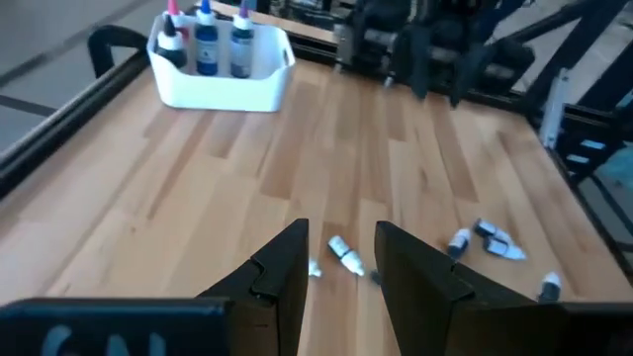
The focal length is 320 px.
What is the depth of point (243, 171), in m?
0.410
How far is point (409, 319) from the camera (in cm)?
7.9
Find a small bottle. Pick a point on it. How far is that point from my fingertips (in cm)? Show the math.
Where the fingertips would meet: pixel (348, 237), depth ≈ 11.0 cm
Small bottle: pixel (348, 256), depth ≈ 33.4 cm
Forward = object depth − fingertip depth = 33.4 − 11.0 = 22.4 cm
Right of the fingertips ≈ 2.1 cm
Down from the fingertips ≈ 6.0 cm
Total distance = √(forward² + right² + down²) = √(22.4² + 2.1² + 6.0²) = 23.3 cm
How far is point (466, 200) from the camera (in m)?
0.461
